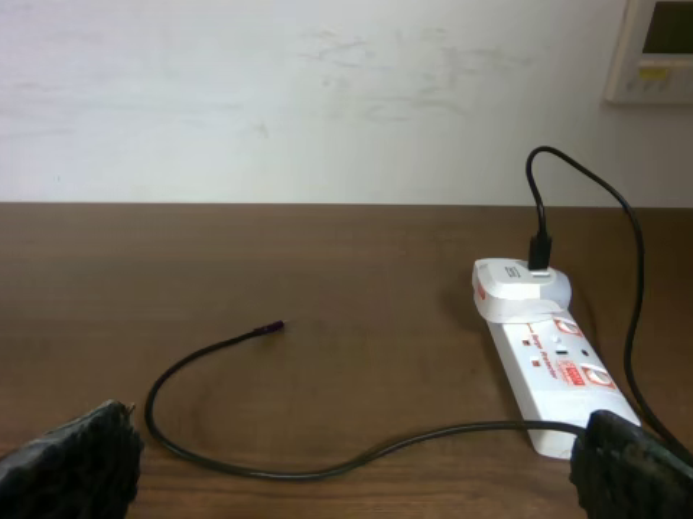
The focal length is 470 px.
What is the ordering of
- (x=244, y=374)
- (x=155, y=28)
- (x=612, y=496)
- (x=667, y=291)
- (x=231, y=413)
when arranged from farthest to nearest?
(x=155, y=28), (x=667, y=291), (x=244, y=374), (x=231, y=413), (x=612, y=496)

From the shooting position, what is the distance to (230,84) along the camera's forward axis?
21.83 inches

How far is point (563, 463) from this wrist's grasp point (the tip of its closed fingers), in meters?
0.246

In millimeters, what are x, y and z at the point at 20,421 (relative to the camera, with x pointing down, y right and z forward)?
(107, -214, 313)

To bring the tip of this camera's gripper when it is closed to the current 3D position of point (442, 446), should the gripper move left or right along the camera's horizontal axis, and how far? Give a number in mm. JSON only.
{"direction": "right", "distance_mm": 58}

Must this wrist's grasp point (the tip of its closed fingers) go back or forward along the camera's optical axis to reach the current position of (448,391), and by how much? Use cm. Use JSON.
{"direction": "forward", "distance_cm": 24.1}

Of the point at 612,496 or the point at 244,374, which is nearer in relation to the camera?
the point at 612,496

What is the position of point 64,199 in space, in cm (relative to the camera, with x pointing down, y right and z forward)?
(-7.9, -37.4, 62.9)

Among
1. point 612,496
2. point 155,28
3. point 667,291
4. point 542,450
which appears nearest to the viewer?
point 612,496

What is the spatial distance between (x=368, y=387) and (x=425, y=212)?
325 mm

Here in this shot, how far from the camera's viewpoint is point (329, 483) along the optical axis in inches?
10.70

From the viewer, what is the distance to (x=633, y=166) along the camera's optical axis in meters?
0.605

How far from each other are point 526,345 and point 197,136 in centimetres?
45.7

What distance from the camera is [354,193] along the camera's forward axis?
625 millimetres

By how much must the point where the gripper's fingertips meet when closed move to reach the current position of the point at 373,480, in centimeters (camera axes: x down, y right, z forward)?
(9.5, 1.3, 17.9)

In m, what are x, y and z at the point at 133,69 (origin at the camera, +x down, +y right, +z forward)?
(-0.220, -0.246, 0.547)

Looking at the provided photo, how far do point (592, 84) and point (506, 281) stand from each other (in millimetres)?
348

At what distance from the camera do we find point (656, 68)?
1.754ft

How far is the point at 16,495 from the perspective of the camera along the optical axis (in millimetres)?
65

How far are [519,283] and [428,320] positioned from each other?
0.291 ft

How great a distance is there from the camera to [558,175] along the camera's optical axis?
24.24 inches

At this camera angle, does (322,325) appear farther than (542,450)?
Yes

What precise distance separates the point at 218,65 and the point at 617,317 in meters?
0.498

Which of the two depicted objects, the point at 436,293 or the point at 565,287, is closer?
the point at 565,287

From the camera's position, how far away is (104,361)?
363mm

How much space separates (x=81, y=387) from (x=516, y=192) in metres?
0.537

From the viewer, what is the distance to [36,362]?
361 mm
